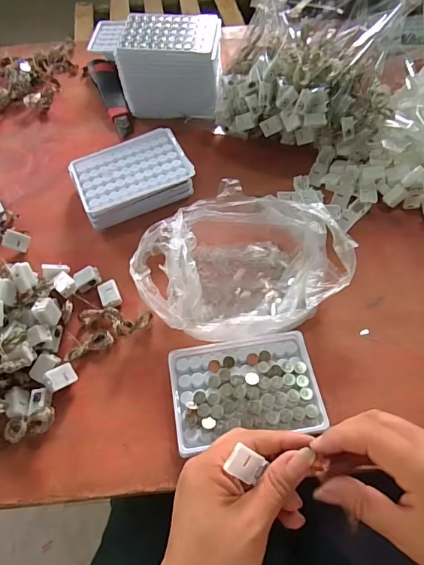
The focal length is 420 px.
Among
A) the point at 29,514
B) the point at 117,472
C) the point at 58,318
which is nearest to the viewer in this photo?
the point at 117,472

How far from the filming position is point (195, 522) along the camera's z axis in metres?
0.251

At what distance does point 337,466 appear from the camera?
296 millimetres

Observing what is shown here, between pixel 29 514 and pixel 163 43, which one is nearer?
pixel 163 43

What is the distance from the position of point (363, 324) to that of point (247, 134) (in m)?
0.298

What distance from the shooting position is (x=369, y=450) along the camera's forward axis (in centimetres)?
25.2

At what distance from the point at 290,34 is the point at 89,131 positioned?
11.72 inches

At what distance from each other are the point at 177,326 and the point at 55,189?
0.284m

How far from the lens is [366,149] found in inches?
21.24

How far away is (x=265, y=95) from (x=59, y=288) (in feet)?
1.086

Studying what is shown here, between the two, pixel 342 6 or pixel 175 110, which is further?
pixel 175 110

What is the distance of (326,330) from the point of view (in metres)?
0.428

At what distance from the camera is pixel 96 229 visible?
495 mm

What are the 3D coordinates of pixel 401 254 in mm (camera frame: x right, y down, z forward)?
(214, -32, 471)

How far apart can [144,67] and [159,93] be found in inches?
1.46

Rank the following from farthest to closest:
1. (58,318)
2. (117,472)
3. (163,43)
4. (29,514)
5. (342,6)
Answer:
1. (29,514)
2. (163,43)
3. (342,6)
4. (58,318)
5. (117,472)

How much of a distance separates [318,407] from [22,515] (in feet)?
2.283

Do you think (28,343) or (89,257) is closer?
(28,343)

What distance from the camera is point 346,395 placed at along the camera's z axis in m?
0.394

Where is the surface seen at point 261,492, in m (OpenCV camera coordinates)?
(0.032, 0.133, 0.265)

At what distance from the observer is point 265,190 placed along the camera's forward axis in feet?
1.756

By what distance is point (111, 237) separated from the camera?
0.496 metres

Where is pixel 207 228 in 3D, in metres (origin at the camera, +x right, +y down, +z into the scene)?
(-0.006, -0.064, 0.497)
